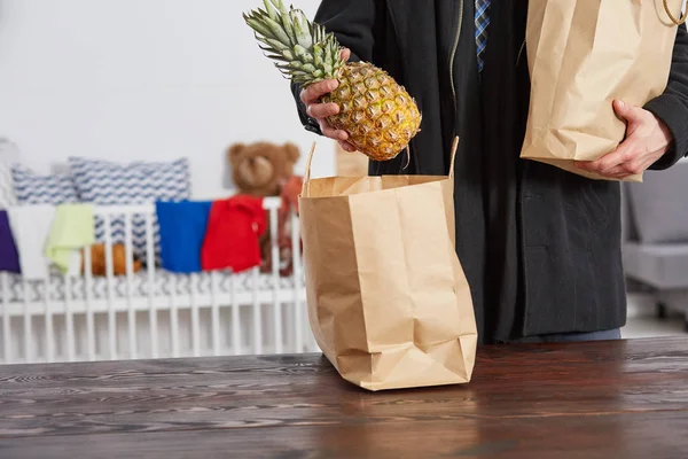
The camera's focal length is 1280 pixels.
Which is the more faraway one, the patterned cushion at pixel x=130, y=192 or the brown paper grocery bag at pixel x=387, y=279? patterned cushion
How far apart, point to point, are the blue garment at pixel x=181, y=233 and the teddy bear at pixel x=266, y=183, in feet? No need to be exact. Just the number. 2
Distance of the blue garment at pixel x=181, y=233 from the lens, in feet? No need to be exact. Just the number. 13
